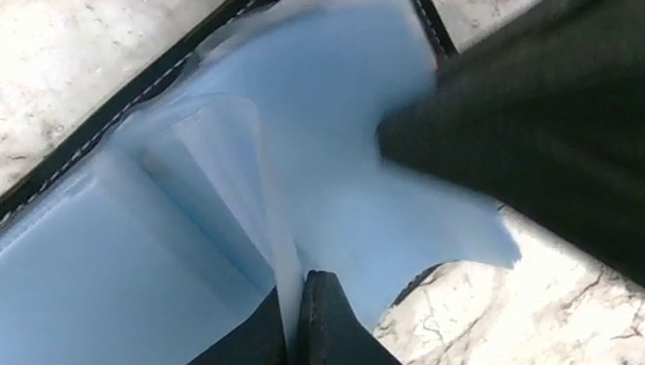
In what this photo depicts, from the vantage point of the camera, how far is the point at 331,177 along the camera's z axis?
0.460 feet

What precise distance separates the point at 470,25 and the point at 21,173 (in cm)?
12.4

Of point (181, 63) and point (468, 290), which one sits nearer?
point (181, 63)

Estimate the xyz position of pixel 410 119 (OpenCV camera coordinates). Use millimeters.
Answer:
(18, -13, 120)

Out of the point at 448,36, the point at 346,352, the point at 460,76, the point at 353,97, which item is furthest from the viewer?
the point at 448,36

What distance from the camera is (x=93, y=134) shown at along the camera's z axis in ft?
0.46

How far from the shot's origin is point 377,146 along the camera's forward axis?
0.13m

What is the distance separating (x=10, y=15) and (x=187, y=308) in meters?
0.08

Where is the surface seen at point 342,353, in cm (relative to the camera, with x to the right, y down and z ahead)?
(0.3, 2.6, 9.0)

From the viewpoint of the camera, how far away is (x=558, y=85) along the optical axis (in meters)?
0.09

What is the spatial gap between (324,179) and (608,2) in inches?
2.86

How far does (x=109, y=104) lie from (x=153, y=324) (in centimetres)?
5.4

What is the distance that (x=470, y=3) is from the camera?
0.552 ft

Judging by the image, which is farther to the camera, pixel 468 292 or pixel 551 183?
pixel 468 292

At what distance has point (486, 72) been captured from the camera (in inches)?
4.04

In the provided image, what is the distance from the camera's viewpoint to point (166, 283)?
0.14 m

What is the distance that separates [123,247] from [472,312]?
0.407 ft

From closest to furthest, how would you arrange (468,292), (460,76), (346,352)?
(346,352), (460,76), (468,292)

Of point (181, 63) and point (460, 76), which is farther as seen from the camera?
point (181, 63)

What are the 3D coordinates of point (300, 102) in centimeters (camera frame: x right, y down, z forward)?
(-0.5, -1.7, 13.0)

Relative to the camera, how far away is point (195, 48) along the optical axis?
5.59 inches

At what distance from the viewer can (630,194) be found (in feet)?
0.33

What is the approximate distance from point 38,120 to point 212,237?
0.153ft
